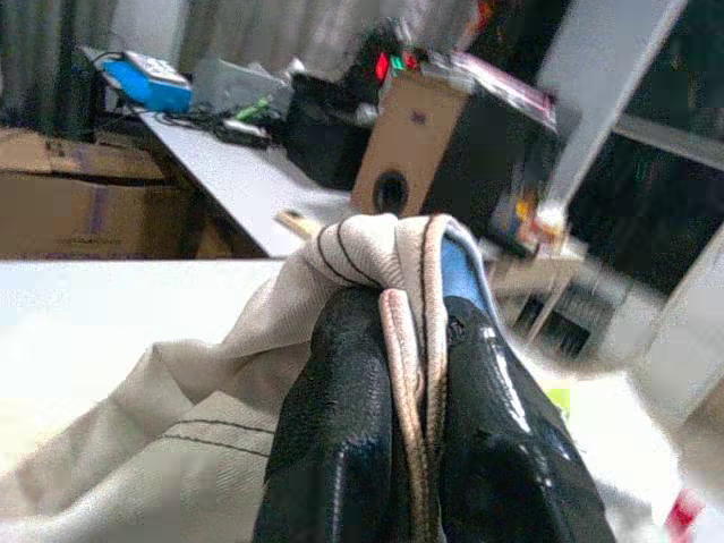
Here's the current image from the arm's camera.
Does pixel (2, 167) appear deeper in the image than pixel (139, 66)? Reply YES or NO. NO
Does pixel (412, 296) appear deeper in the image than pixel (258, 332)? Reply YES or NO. NO
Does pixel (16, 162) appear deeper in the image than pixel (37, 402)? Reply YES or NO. YES
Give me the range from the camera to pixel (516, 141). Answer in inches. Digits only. 36.9
